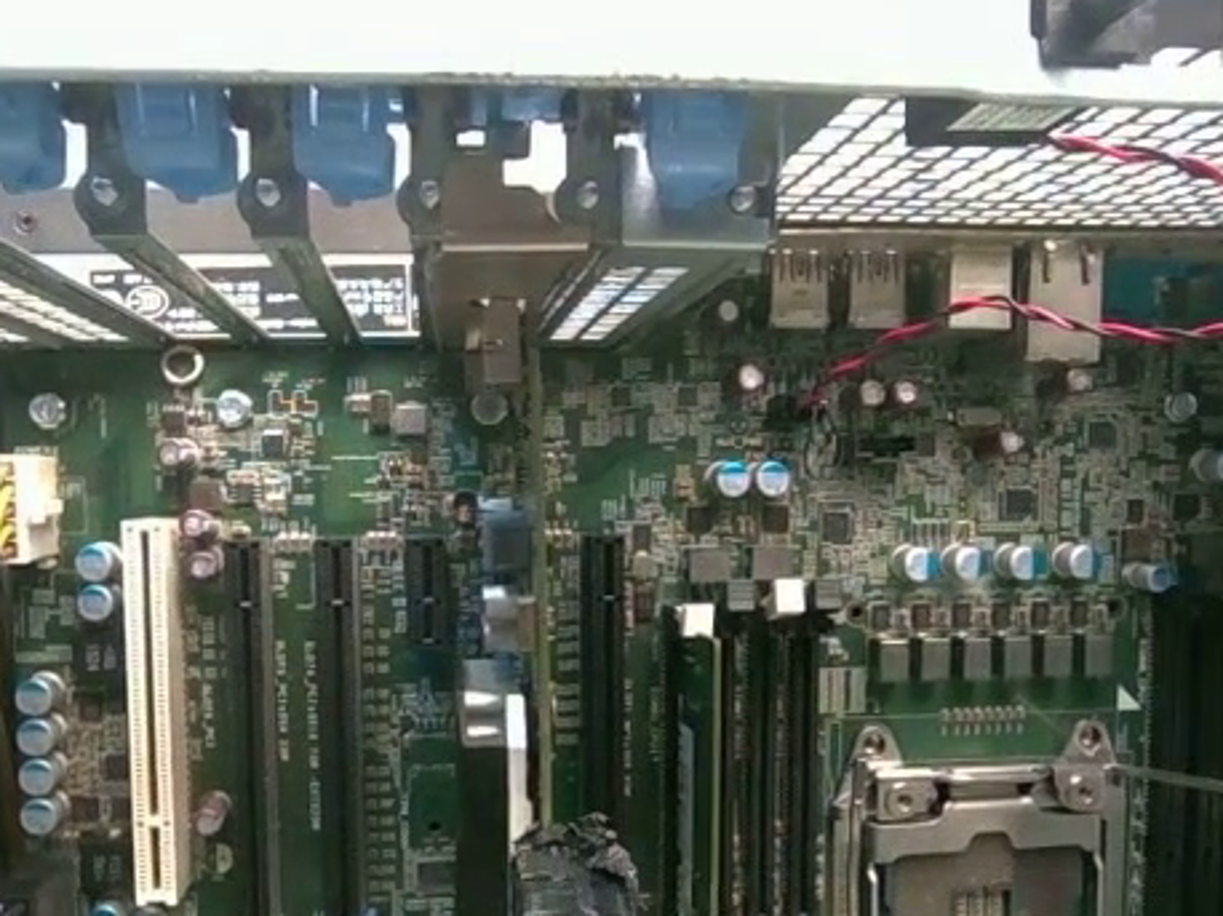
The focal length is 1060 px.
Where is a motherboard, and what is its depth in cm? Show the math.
Pixel: (375, 610)
Opposite edges: (17, 646), (1152, 675)
Size in pixels = sqrt((1152 - 17)**2 + (675 - 646)**2) = 1135 px
Actual size ~ 27.5 cm
Distance = focal length * actual size / size in pixels = 1060 * 27.5 / 1135 = 25.7 cm
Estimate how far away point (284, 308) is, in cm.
22.3
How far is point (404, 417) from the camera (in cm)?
24.4
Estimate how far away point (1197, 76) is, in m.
0.100
